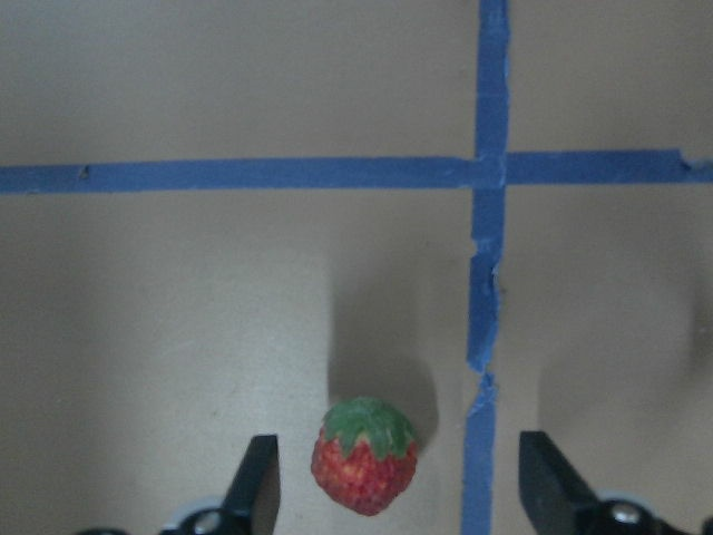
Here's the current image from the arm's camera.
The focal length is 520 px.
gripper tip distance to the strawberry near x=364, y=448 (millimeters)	20
